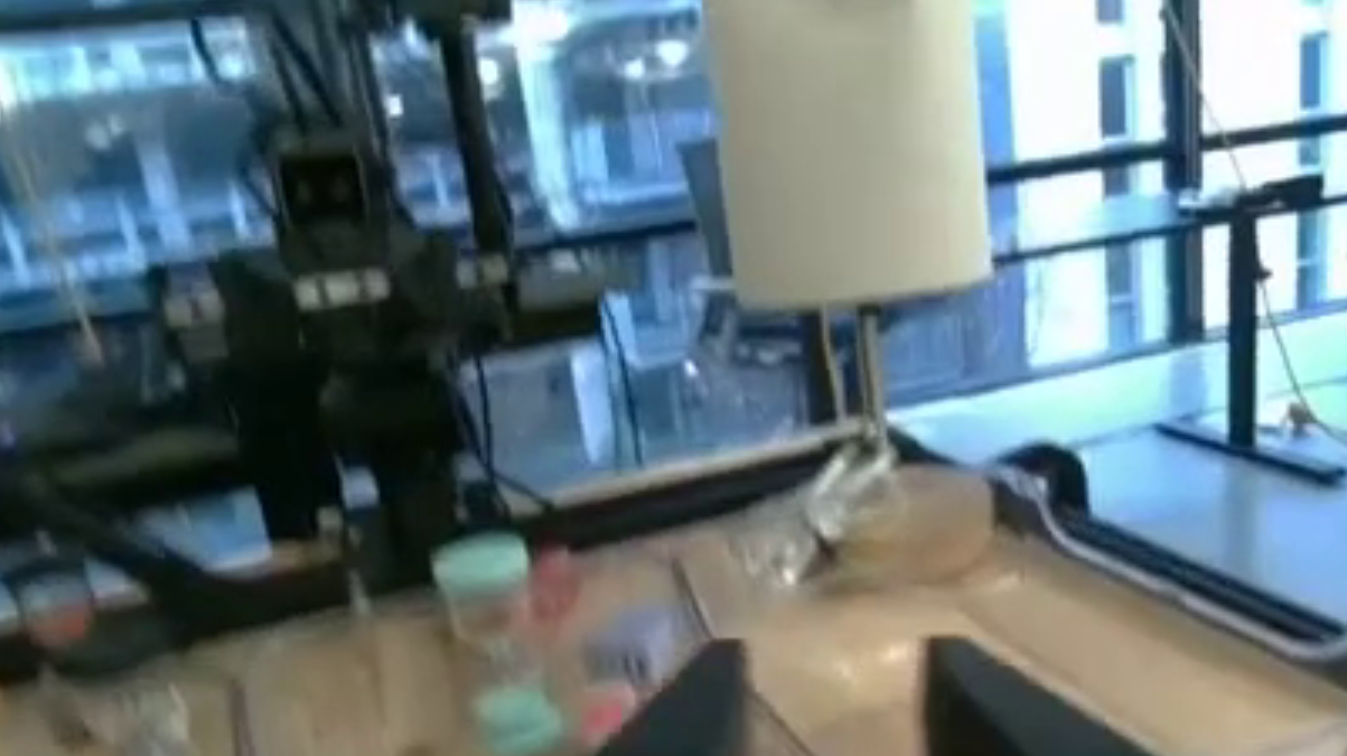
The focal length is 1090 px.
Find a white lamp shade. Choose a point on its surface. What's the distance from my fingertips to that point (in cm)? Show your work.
Where the fingertips would meet: at (856, 676), depth: about 10.9 cm
White lamp shade: at (838, 89), depth: about 58.3 cm
Forward = object depth - fingertip depth = 58.3 - 10.9 = 47.4 cm
Right of the fingertips: about 3.6 cm
Down from the fingertips: about -23.5 cm
Distance = sqrt(forward^2 + right^2 + down^2) = sqrt(47.4^2 + 3.6^2 + (-23.5)^2) = 53.0 cm
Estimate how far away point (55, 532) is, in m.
0.66
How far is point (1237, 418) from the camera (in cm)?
361.9
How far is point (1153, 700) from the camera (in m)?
0.50
